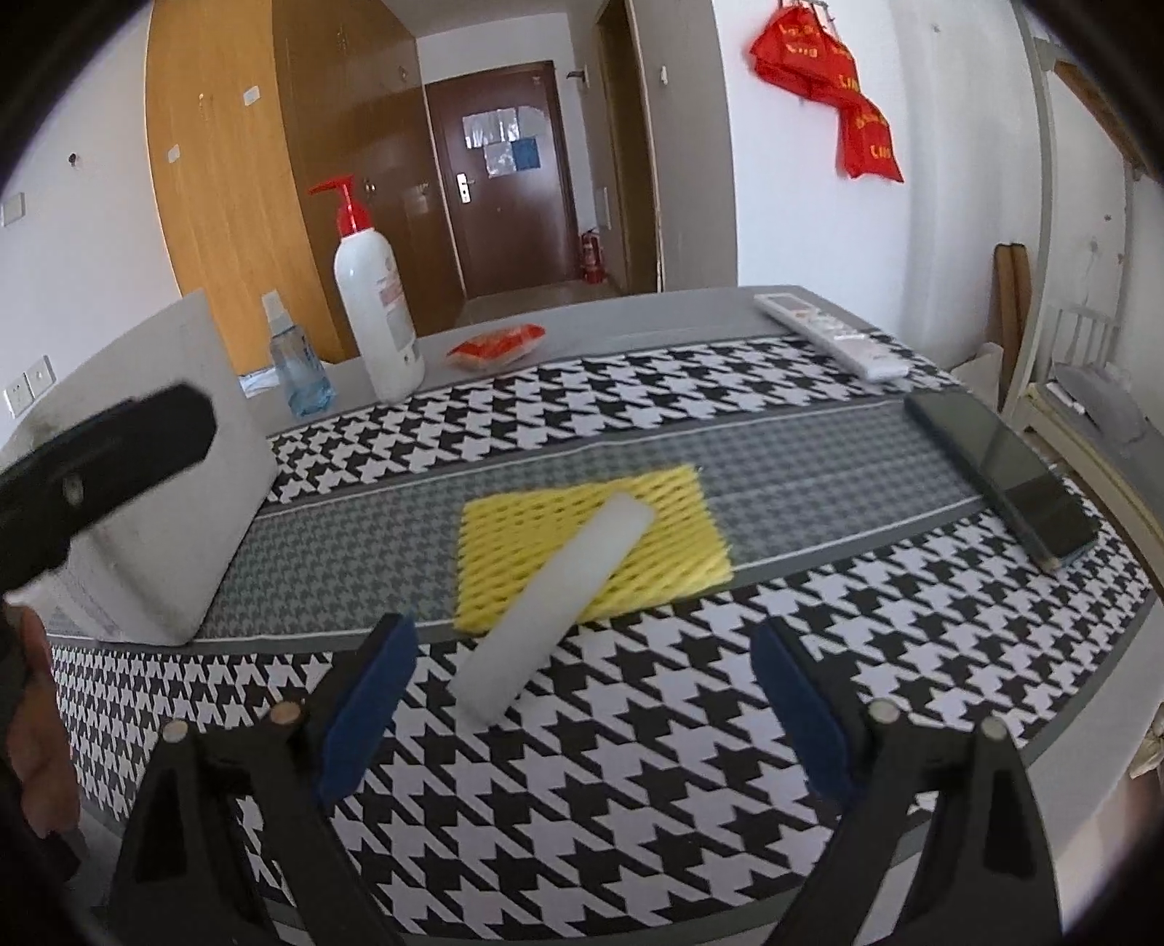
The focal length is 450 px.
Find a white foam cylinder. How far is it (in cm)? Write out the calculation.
Location: (557, 605)
Opposite edges: (521, 592), (568, 631)
Apparent span = √((568 - 521)² + (631 - 592)²) = 61 px
True span ≈ 2.2 cm
Distance from the camera = focal length × true span / apparent span = 450 × 2.2 / 61 = 16.2 cm
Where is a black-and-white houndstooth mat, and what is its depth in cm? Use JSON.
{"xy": [655, 765], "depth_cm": 12.1}
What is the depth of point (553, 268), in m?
3.418
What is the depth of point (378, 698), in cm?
8.5
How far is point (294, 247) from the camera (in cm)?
100.5
